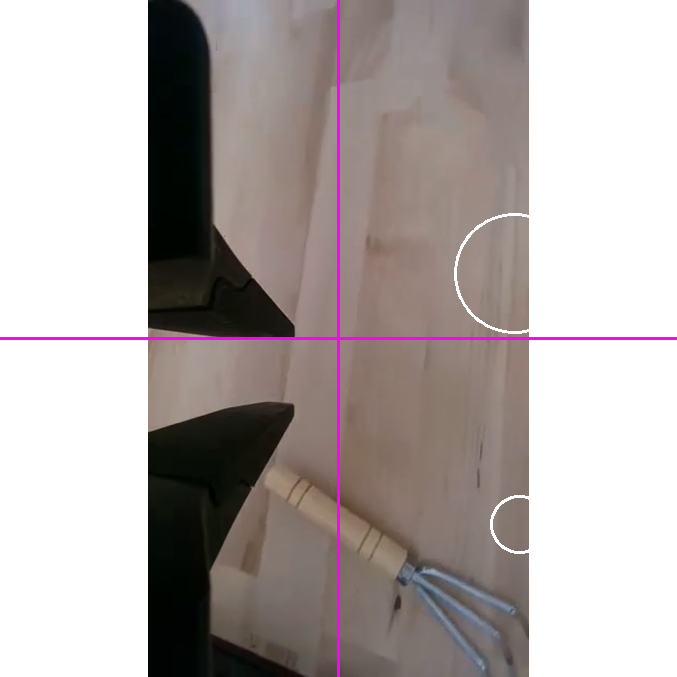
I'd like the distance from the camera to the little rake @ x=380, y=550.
About 0.188 m.
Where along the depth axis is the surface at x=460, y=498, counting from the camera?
About 0.195 m.
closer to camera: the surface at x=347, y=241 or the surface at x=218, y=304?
The surface at x=218, y=304.
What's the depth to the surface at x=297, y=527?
About 0.222 m.
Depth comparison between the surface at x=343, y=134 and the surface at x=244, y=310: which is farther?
The surface at x=343, y=134.
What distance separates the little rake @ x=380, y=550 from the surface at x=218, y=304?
About 0.182 m.
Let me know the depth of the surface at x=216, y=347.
About 0.268 m.
